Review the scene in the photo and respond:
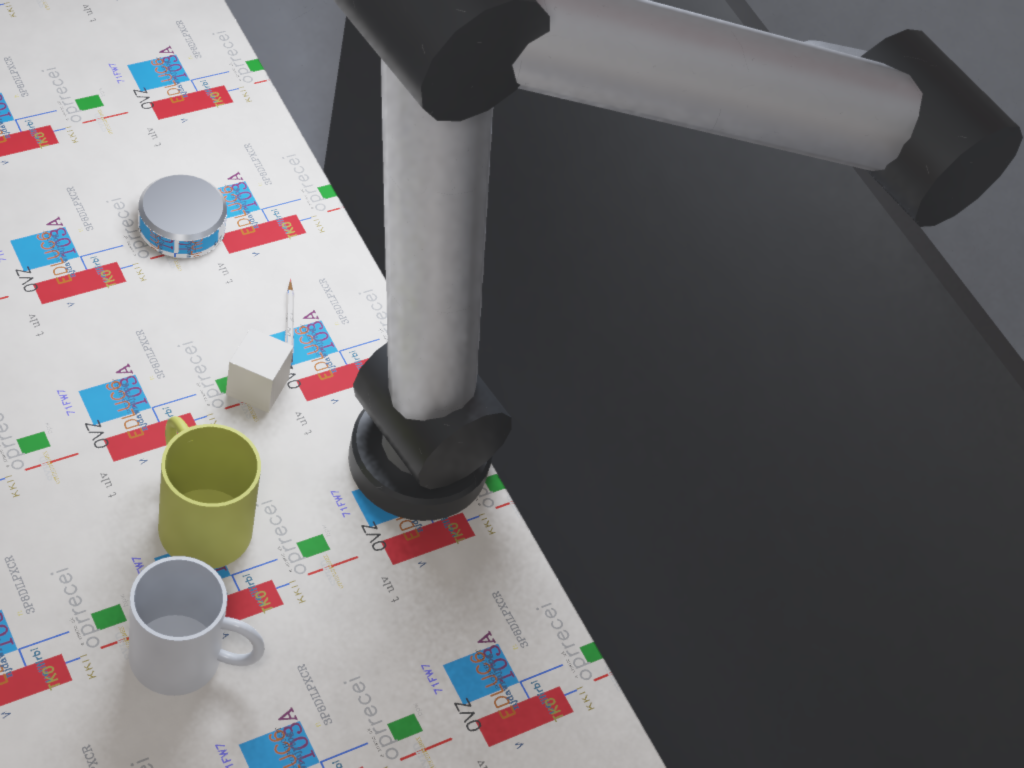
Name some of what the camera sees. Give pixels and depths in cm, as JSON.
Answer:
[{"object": "mug", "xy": [209, 479], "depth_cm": 158.4}]

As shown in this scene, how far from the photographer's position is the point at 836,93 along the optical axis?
1.239 metres

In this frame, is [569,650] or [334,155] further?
[334,155]

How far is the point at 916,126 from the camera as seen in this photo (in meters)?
1.272

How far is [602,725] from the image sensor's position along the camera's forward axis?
1537mm

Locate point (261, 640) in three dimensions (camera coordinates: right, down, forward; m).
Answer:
(-0.202, 0.207, 1.446)

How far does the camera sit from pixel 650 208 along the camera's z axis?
6.399ft

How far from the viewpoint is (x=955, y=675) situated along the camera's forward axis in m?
1.696

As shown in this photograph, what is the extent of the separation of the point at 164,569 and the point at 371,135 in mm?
1255

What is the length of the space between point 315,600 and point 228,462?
0.142m

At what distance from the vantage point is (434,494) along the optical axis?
63.02 inches

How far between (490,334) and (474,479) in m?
0.821

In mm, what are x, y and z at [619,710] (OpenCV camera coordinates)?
(93, 282, 1549)

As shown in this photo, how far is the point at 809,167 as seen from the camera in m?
1.670

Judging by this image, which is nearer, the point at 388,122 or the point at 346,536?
the point at 388,122

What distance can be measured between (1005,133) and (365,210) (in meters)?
1.539

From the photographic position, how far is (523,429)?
7.931 feet

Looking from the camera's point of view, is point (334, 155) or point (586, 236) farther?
point (334, 155)
